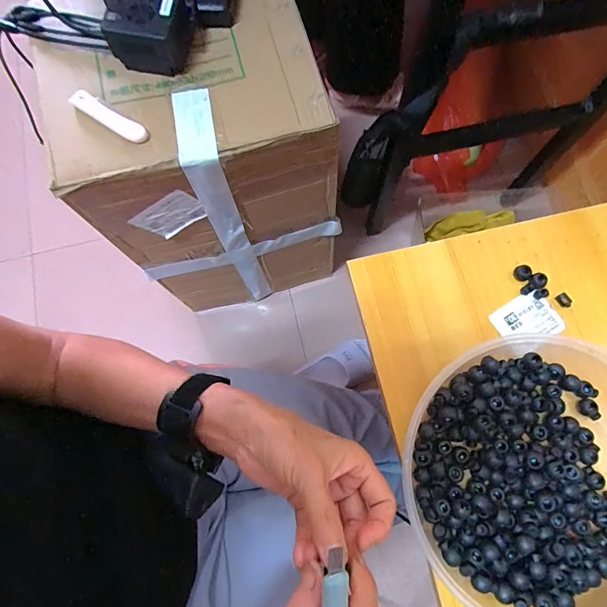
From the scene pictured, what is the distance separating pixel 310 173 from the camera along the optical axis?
0.528 m

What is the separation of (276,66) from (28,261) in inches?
31.63

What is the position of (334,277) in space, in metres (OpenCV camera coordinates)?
(0.076, -0.055, 0.882)

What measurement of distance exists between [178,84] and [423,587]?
36.69 inches

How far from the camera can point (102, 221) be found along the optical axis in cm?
49.6

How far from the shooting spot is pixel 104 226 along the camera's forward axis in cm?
50.7

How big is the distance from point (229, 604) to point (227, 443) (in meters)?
0.246

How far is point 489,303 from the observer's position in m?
0.361

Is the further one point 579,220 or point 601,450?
point 579,220

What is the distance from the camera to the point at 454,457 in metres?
0.312

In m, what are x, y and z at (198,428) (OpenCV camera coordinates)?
(-0.076, 0.093, 0.273)

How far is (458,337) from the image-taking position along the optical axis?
351mm

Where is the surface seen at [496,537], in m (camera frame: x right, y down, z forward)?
(0.160, 0.193, 0.288)

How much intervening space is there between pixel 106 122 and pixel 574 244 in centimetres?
51.7

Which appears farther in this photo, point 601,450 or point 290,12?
point 290,12

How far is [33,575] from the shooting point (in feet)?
0.933

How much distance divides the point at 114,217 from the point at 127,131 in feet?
0.362

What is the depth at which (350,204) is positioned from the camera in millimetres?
796

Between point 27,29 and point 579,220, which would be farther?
point 27,29

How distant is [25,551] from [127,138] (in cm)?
40.4

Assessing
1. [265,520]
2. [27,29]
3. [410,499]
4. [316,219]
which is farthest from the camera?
[316,219]

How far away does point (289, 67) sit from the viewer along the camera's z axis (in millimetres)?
473

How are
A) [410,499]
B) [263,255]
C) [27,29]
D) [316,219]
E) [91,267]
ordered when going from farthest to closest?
[91,267] > [263,255] > [316,219] > [27,29] > [410,499]
